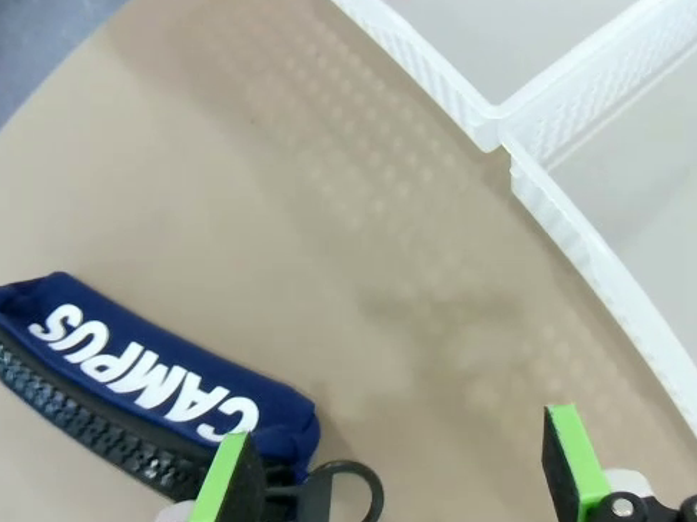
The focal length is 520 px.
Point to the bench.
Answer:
[357,222]

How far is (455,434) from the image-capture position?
0.255m

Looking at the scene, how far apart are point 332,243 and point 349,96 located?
8.8 cm

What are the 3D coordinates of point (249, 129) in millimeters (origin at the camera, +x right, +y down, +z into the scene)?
(-59, -80, 303)

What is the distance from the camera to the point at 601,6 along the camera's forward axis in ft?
0.894

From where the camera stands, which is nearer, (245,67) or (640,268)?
(640,268)

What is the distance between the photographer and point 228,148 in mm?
304

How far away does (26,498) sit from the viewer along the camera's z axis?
29.7 cm

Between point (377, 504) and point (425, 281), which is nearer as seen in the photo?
point (377, 504)

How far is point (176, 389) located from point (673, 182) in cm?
29.4

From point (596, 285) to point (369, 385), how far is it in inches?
4.98

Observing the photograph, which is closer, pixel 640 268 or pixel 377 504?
pixel 377 504

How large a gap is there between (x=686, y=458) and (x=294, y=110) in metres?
0.301

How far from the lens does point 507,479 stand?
246 millimetres

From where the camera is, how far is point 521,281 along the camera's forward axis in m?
0.261

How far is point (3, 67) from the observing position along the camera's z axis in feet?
5.253

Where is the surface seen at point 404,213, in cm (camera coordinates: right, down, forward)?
(3.0, -2.5, 27.8)

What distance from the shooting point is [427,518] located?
0.821 feet
